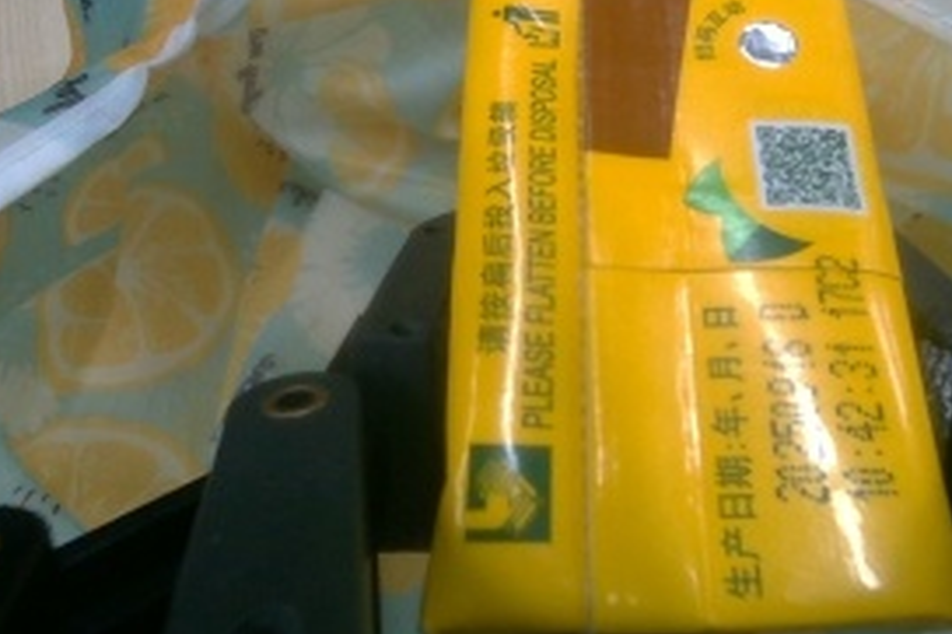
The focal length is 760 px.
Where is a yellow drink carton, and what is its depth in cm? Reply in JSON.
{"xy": [694, 324], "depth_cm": 6.9}
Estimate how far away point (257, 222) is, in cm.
17.2
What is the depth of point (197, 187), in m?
0.17
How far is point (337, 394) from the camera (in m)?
0.07
